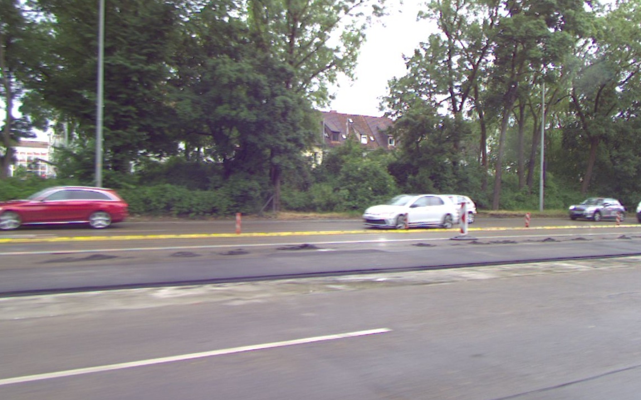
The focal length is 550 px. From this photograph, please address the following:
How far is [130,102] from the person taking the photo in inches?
956

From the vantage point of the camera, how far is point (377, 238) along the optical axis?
16.5 meters

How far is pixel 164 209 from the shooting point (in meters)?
23.8

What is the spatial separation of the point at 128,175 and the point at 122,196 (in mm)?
5335

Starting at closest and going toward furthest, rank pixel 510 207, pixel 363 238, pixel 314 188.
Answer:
pixel 363 238 < pixel 314 188 < pixel 510 207

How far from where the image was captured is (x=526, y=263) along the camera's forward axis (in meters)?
12.2

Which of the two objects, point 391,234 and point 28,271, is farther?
point 391,234

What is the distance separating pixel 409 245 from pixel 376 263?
11.8 feet

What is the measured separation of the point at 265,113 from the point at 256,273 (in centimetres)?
1570

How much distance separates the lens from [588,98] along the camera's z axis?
46.2 m

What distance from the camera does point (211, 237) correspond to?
15.7m

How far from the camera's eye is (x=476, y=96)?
38697mm

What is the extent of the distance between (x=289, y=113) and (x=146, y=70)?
7.52 m

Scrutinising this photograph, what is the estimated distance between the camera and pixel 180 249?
1194cm

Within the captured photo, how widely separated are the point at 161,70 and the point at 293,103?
21.8 feet

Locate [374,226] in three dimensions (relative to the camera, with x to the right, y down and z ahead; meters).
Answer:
(2.04, 0.95, 20.86)

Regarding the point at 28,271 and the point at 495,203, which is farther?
the point at 495,203

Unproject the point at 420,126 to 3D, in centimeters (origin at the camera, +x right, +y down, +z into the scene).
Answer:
(576, -408, 3177)

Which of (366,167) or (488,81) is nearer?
(366,167)

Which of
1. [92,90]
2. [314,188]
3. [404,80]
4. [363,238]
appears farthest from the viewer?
[404,80]

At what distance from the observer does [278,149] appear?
1043 inches

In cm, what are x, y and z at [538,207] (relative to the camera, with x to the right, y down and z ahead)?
(1420, 44, 3642)

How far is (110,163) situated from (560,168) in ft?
125
